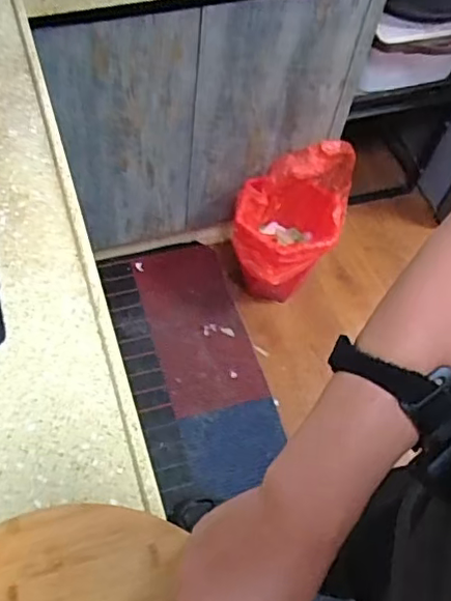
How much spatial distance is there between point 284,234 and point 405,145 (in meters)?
0.492

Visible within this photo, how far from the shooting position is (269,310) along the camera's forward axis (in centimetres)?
174.7

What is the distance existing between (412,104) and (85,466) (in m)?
1.497

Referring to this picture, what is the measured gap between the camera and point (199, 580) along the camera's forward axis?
378 millimetres

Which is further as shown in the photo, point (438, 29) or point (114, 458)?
point (438, 29)

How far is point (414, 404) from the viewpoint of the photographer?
0.373 m

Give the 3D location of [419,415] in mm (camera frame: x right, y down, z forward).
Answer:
(114, 68, 376)

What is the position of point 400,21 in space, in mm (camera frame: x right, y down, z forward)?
(391, -630, 1445)

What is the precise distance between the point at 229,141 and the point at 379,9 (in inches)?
16.94

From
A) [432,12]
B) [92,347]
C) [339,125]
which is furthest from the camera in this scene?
[339,125]

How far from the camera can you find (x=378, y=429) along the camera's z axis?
0.376m

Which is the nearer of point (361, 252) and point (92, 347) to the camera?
point (92, 347)

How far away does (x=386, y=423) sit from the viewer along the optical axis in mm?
375

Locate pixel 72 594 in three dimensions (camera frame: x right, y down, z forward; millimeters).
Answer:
(-124, 238, 484)

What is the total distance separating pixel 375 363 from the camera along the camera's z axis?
38.0 cm

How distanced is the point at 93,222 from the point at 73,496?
1108 mm

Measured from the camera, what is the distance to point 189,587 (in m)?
0.382

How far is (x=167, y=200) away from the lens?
1618 mm

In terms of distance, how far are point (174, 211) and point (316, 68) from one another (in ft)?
1.650

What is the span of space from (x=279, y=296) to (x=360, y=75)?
2.009 feet

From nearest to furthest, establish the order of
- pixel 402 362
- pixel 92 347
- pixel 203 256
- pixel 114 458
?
pixel 402 362
pixel 114 458
pixel 92 347
pixel 203 256

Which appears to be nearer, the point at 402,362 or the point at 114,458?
the point at 402,362

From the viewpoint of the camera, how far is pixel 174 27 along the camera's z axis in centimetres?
119.0
